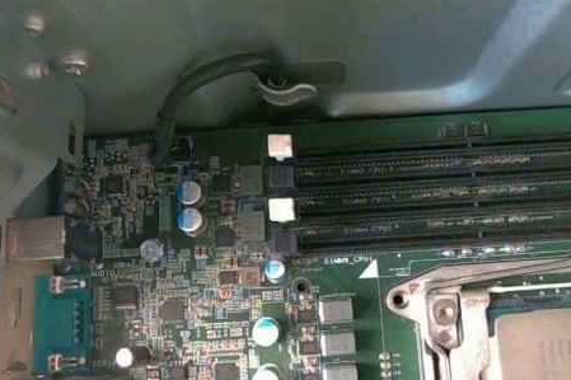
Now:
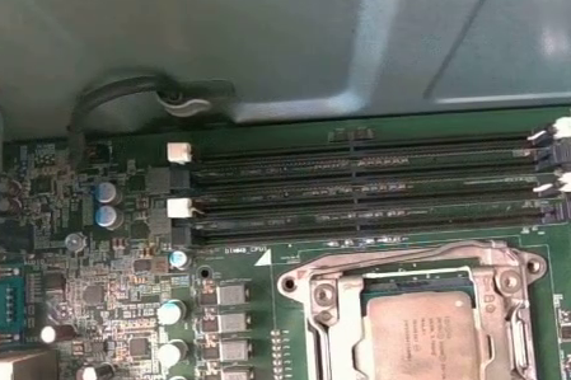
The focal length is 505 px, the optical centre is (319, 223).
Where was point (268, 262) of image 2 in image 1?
[375, 274]
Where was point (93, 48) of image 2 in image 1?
[213, 12]
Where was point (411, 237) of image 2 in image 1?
[536, 245]
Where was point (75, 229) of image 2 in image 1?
[151, 235]
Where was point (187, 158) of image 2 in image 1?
[290, 152]
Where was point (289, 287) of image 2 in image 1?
[398, 304]
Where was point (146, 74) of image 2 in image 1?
[257, 49]
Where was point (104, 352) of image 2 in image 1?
[185, 379]
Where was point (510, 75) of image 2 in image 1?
out of view
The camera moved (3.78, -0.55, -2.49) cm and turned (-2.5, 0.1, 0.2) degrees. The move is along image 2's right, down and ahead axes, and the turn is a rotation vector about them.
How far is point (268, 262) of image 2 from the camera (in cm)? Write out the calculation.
Match in image 1: (375, 274)
Lens distortion: small
Corrected for the turn = (375, 274) rotated by (2.5, -0.1, -0.2) degrees = (374, 252)
Parallax in x = 374 - 268 = 106 px
Pixels from centre = 374 - 319 = 55 px
Depth = (focal length * move right - pixels from centre * move ahead) / parallax = (505 * 3.78 - 55 * (-2.49)) / 106 = (1908.9 - (-136.95)) / 106 = 2045.85 / 106 = 19.3 cm
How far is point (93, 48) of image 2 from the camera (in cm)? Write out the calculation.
Match in image 1: (213, 12)
Lens distortion: small
Corrected for the turn = (213, 12) rotated by (2.5, -0.1, -0.2) degrees = (209, -14)
Parallax in x = 209 - 93 = 116 px
Pixels from centre = 209 - 319 = -110 px
Depth = (focal length * move right - pixels from centre * move ahead) / parallax = (505 * 3.78 - (-110) * (-2.49)) / 116 = (1908.9 - 273.9) / 116 = 1635 / 116 = 14.1 cm
